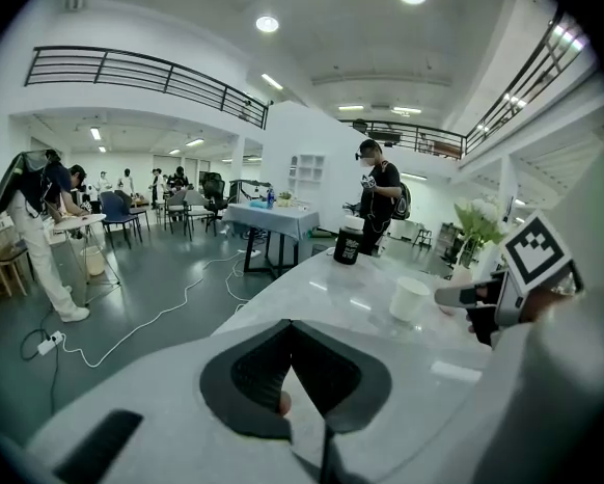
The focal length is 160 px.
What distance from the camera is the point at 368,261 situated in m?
0.591

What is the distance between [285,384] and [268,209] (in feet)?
4.437

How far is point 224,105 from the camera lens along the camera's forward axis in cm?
292.9

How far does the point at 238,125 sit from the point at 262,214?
12.672 ft

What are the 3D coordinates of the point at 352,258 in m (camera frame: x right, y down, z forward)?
(0.170, 0.054, 0.518)

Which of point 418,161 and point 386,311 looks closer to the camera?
point 386,311

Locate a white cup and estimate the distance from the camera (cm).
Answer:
[411,298], 26.8 cm

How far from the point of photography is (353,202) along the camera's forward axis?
3.483 meters

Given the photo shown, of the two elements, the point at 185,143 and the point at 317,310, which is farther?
the point at 185,143

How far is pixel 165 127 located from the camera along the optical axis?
7.834ft

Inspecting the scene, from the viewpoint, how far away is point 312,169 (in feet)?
12.057

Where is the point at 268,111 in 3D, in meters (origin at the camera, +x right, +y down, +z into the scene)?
(-0.964, -3.980, 3.901)

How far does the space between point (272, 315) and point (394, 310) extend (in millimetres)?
256

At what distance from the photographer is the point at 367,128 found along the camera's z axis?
4337mm

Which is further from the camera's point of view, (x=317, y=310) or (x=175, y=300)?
(x=175, y=300)

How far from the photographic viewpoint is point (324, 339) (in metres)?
0.078

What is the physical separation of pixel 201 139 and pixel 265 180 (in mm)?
2171

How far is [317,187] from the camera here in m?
3.738
